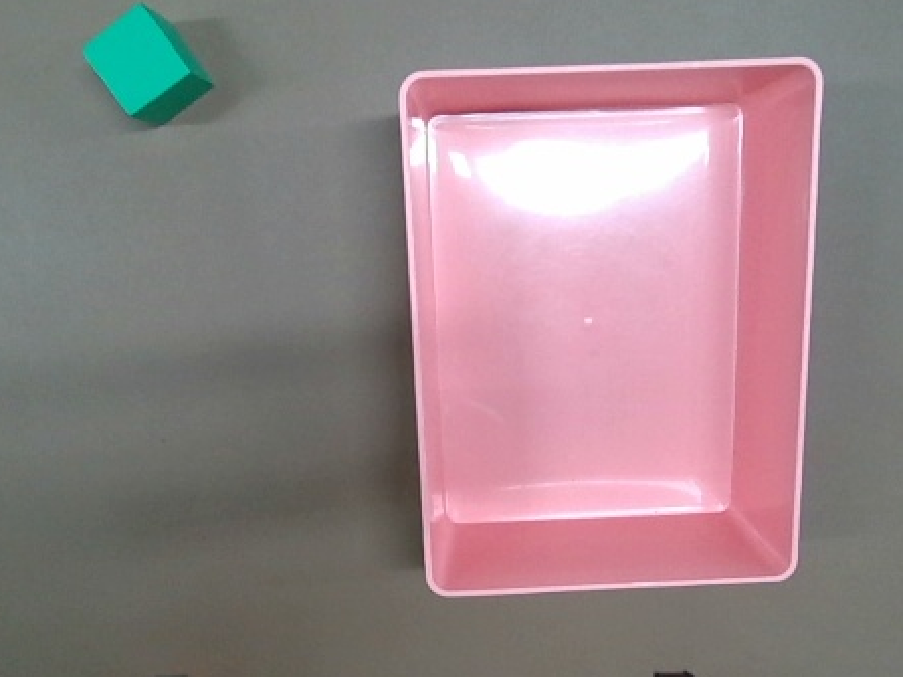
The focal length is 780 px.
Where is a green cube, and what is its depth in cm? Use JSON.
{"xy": [140, 55], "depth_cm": 47.8}
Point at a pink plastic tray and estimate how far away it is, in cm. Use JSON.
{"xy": [613, 217], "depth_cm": 55.1}
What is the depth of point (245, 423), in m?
0.585
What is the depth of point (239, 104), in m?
0.532
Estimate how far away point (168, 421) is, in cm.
58.4
